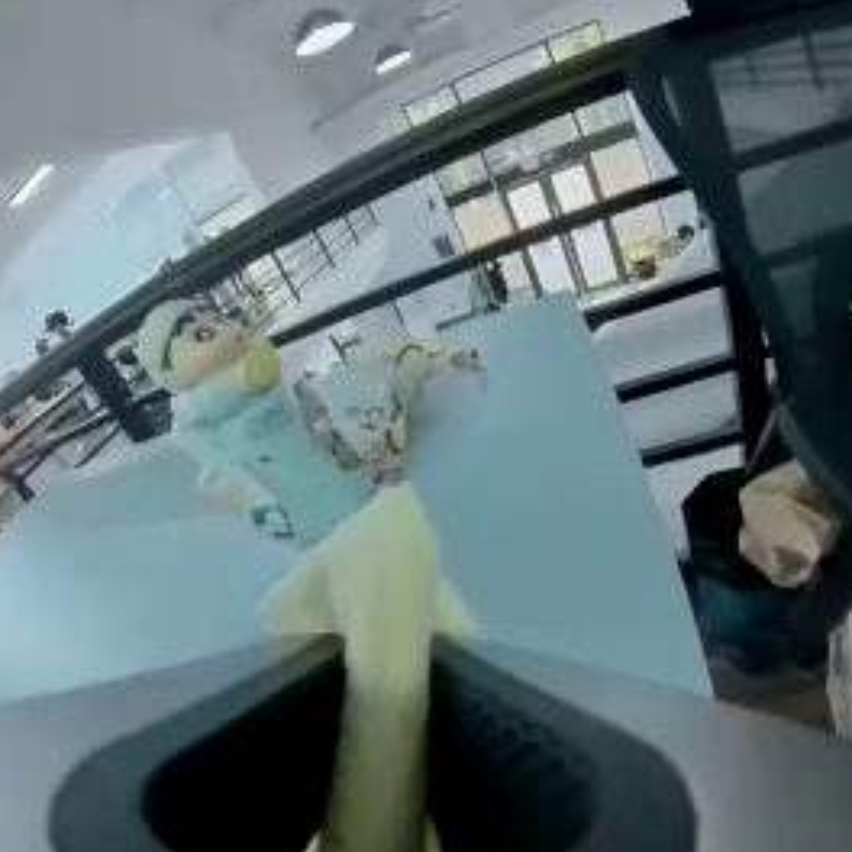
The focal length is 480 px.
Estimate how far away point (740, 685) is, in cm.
68.9
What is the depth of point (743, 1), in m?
0.38
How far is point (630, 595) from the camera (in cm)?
23.3
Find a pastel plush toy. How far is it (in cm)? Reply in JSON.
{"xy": [243, 430], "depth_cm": 31.0}
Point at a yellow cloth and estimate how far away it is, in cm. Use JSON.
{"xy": [372, 585], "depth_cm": 10.2}
